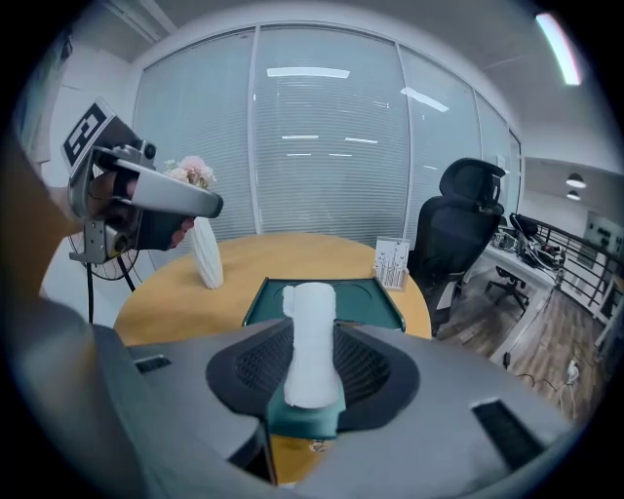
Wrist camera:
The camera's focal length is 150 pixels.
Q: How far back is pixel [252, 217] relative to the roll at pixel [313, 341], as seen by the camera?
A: 0.865 m
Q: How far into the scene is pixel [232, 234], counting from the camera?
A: 0.990 m
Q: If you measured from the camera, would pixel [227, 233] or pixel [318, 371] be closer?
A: Pixel [318, 371]
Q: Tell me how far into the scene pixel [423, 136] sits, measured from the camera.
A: 0.831 m
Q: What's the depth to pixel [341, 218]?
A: 1.023 m
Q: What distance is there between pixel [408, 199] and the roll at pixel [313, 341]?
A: 1.254 m
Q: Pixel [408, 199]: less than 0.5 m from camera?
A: No
